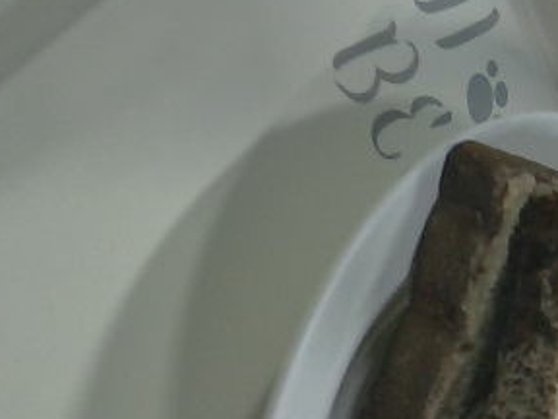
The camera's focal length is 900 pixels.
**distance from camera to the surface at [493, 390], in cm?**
21 centimetres.

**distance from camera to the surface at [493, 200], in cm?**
21 centimetres.

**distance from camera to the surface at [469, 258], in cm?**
21 centimetres.

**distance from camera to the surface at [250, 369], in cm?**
22 centimetres.

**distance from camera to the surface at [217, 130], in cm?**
21 centimetres.

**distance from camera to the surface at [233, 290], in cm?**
21 centimetres.

